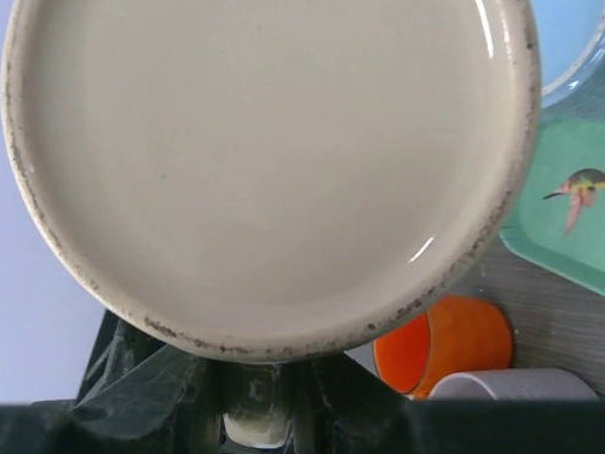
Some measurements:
| the spot at pixel (304, 256) distance to camera | 9 cm |
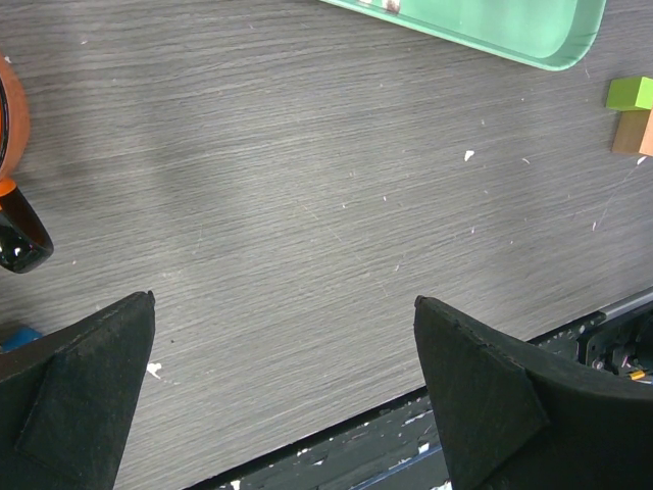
| the spot at pixel (581, 27) distance to camera | 37 cm |
